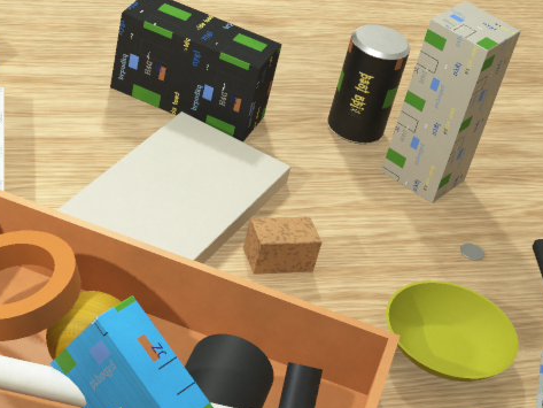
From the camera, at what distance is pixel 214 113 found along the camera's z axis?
55.52 inches

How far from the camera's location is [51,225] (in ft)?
3.776

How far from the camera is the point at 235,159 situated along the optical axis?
1354 mm

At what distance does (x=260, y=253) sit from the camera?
1.236m

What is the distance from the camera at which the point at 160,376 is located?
0.927 m

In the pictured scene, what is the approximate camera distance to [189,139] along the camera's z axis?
4.476ft

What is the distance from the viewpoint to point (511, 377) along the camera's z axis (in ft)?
3.990

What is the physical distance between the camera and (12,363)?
3.216 feet

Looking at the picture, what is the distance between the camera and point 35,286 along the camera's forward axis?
1174 millimetres

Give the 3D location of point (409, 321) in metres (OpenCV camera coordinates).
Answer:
(0.131, 0.112, 1.235)
